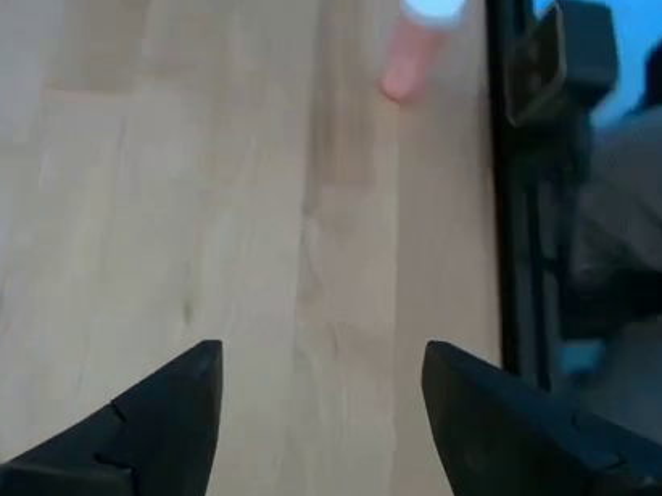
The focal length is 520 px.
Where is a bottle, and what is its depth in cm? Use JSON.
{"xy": [429, 21], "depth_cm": 22.0}
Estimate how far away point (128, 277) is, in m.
0.245
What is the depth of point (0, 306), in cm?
23.9
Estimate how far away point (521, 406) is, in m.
0.073
